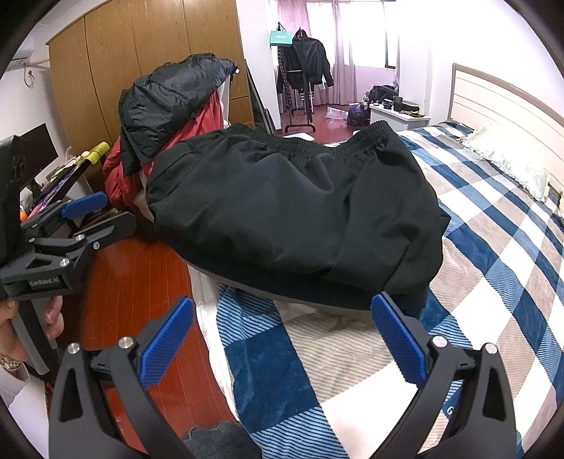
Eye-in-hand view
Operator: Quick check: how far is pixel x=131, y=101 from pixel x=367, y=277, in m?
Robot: 1.118 m
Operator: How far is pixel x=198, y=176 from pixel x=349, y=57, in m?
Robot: 4.319 m
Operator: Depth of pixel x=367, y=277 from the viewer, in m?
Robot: 0.250 m
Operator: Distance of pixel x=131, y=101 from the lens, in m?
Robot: 0.655 m
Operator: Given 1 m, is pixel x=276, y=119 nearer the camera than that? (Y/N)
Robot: N
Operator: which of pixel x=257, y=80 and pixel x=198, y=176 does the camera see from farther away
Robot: Pixel x=257, y=80
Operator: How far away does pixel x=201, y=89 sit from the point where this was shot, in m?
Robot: 0.776 m
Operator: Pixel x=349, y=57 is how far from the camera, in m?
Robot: 2.889 m
